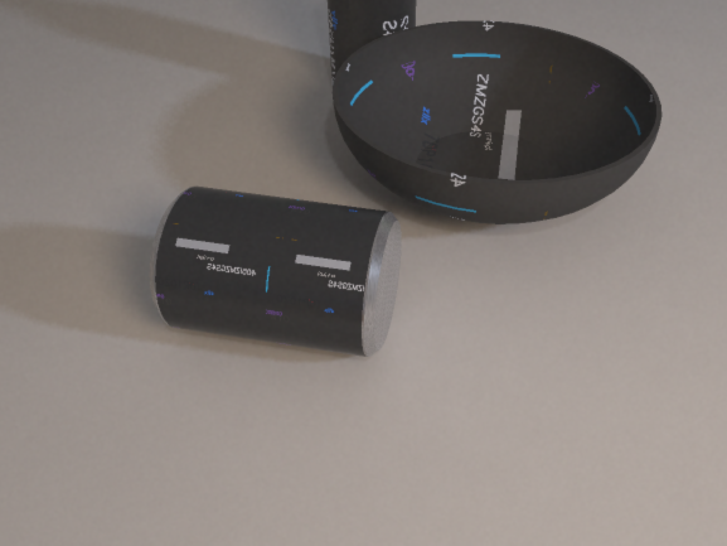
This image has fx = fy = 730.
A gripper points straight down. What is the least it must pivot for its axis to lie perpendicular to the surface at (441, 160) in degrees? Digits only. 0
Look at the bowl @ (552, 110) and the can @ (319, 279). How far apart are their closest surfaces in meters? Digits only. 0.029
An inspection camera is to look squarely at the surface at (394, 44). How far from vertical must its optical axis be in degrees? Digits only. 85
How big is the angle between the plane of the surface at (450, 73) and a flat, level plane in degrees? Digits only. 52
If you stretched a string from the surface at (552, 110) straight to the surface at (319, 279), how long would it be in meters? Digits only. 0.276
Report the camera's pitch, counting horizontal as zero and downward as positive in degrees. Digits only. 43
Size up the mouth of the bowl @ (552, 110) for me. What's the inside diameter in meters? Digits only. 0.202
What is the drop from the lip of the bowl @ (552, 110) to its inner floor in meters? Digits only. 0.063
